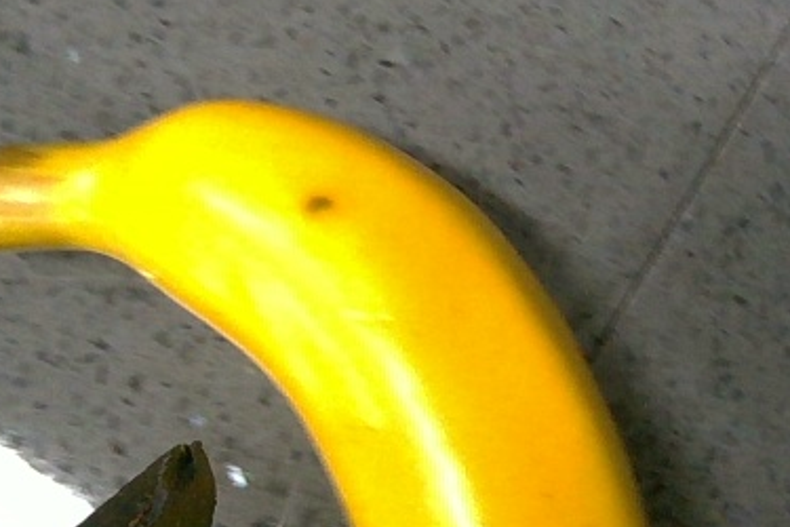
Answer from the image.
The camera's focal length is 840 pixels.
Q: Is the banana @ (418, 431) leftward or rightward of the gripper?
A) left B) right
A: A)
